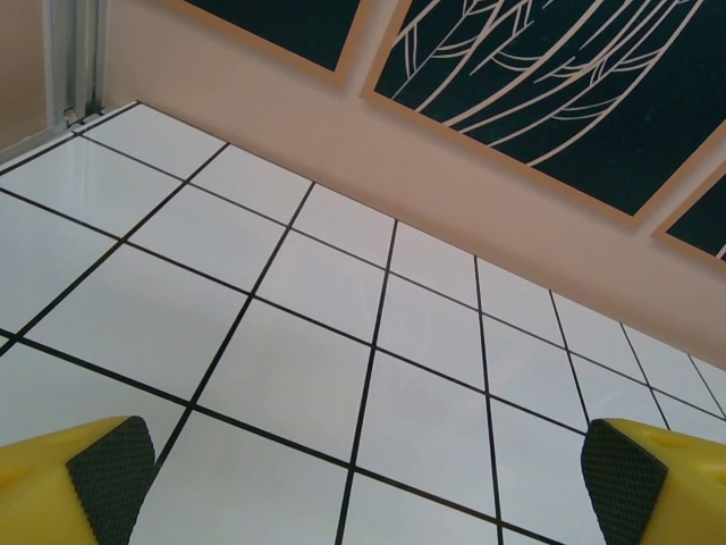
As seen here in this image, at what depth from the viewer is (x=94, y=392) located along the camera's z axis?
23.7 centimetres

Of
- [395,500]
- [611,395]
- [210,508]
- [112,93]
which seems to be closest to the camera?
[210,508]

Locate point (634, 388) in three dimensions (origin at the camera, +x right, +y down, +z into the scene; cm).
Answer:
(27.4, 11.4, 44.5)

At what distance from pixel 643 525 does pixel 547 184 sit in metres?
0.443

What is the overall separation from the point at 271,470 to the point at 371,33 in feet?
1.210

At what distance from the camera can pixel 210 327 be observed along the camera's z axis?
0.977 feet

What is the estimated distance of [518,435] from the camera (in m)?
0.336

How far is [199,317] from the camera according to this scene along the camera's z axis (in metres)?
0.299

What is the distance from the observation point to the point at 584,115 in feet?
1.388

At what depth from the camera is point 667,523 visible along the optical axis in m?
0.069

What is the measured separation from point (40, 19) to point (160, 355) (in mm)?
324

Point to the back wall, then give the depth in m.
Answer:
(342,136), 0.465 m

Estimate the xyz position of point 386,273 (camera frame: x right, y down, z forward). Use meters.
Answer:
(0.024, -0.002, 0.421)

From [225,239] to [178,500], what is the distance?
0.675 ft

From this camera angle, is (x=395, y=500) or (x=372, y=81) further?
(x=372, y=81)

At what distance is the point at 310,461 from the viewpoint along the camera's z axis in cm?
25.7

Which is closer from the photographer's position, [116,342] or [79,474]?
[79,474]

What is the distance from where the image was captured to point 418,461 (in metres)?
0.285
